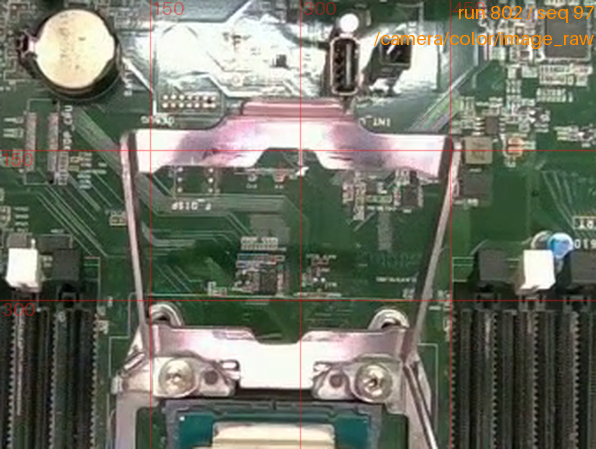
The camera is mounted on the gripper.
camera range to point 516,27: 18.2 centimeters
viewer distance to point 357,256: 17.3 centimeters
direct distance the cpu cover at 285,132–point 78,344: 7.2 centimeters
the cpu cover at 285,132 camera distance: 17.4 centimeters
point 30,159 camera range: 16.9 centimeters
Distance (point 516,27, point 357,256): 7.0 centimeters
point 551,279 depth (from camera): 15.7 centimeters
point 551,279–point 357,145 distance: 5.4 centimeters
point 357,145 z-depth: 17.5 centimeters
